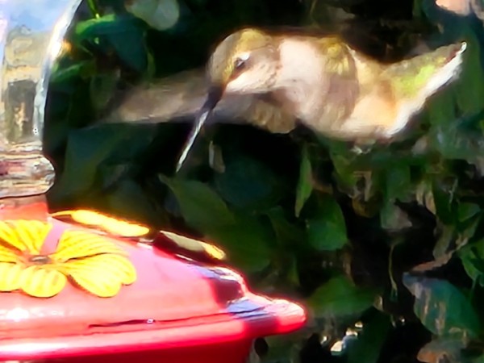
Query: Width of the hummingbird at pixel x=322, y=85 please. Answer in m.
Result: about 0.029m
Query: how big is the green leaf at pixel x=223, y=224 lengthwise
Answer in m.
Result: about 0.041m
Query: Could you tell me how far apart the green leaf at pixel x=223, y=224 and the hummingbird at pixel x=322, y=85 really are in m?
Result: about 0.052m
